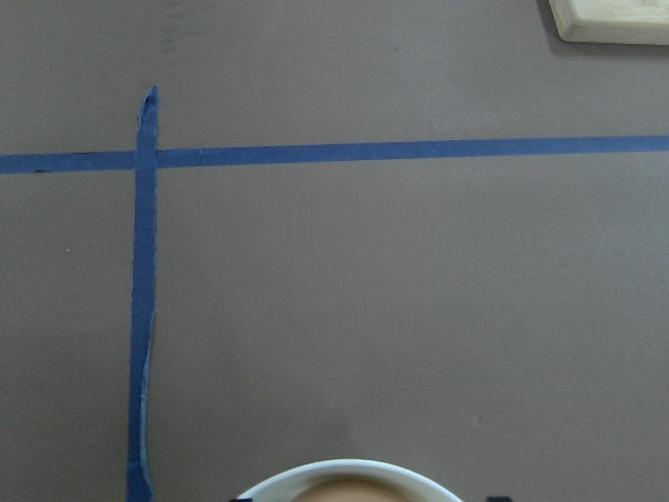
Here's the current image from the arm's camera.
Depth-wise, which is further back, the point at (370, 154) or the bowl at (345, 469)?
The point at (370, 154) lies farther out.
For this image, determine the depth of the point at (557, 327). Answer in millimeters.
Estimated at 234 millimeters.
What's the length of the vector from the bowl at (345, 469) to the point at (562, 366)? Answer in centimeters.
About 12.1 centimeters apart.
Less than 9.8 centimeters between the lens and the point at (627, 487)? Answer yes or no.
no
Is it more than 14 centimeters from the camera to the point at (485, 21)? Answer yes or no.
yes
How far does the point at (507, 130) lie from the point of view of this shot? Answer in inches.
Maybe 10.5 inches.
